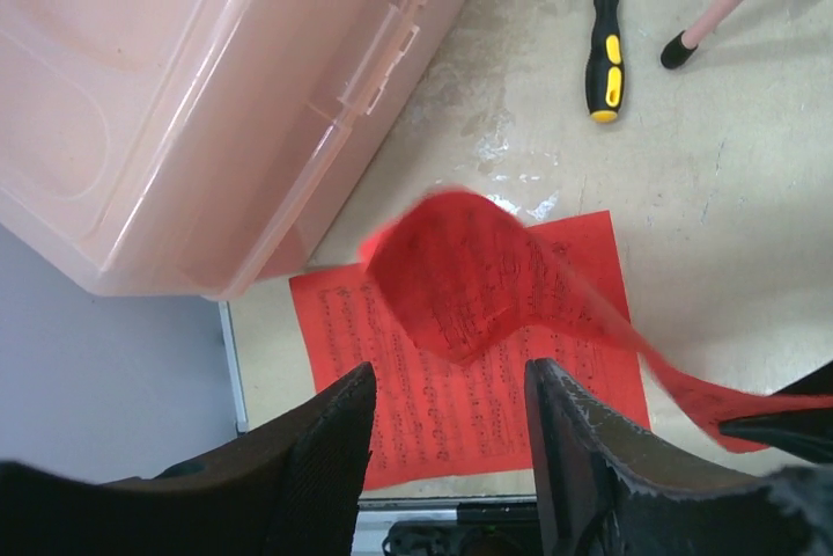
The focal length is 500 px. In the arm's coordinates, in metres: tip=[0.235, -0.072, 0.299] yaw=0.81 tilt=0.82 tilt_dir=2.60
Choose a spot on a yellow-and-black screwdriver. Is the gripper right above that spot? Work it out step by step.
Yellow-and-black screwdriver: pixel (604, 66)
Going straight down, the gripper lands at: (548, 299)
Gap right in the image ≈ 0.045 m
Gap up in the image ≈ 0.182 m
Image right, in the arm's axes = (cos(yaw), sin(yaw)) = (cos(0.81), sin(0.81)) = (0.689, 0.724)
Image up, in the arm's axes = (-sin(yaw), cos(yaw)) = (-0.724, 0.689)
Move = gap right × image right + gap up × image up = 0.045 × (0.689, 0.724) + 0.182 × (-0.724, 0.689) = (-0.101, 0.158) m
New position = tip + move = (0.235, -0.072) + (-0.101, 0.158) = (0.134, 0.086) m
Length of the move = √((-0.101)² + 0.158²) = 0.188 m
Lined up (within 0.02 m)? 0.188 ≥ 0.02, so no
